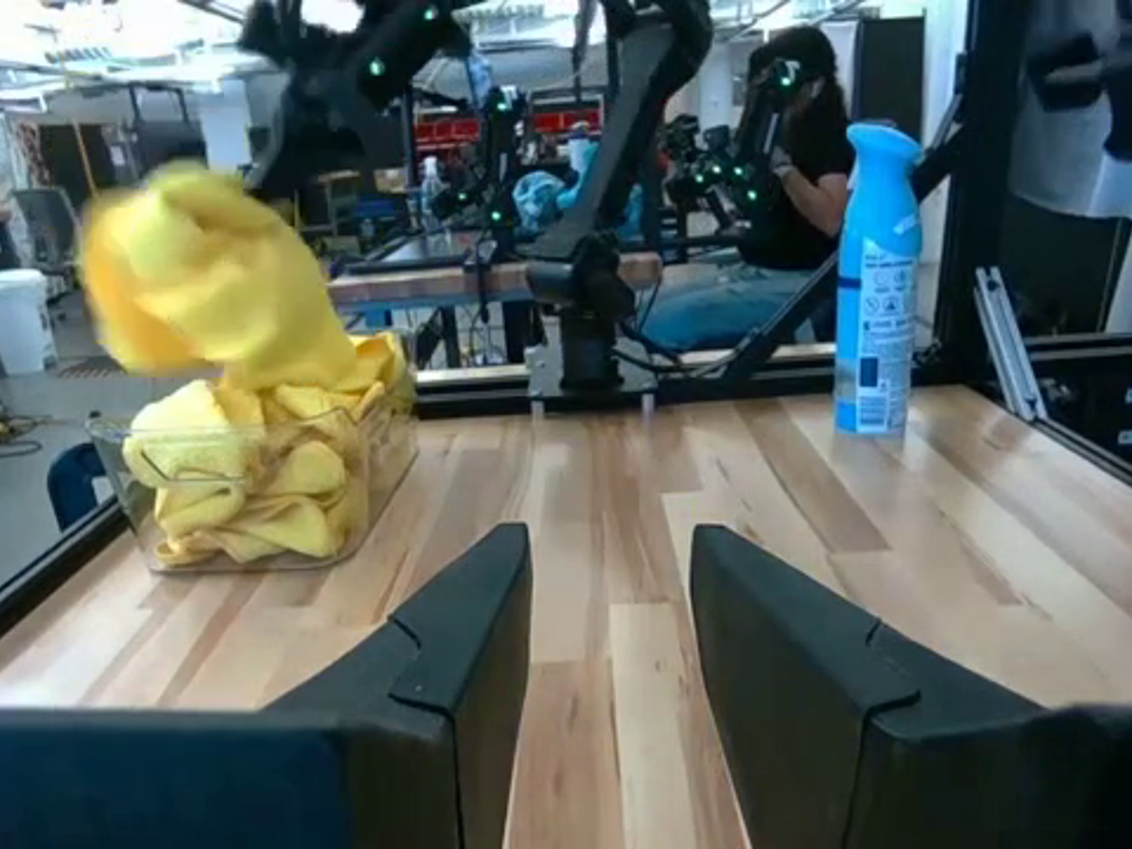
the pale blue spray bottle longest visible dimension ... 24.0 cm
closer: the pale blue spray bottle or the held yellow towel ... The held yellow towel
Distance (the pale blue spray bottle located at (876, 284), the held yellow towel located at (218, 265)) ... 46.8 cm
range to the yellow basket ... 49.2 cm
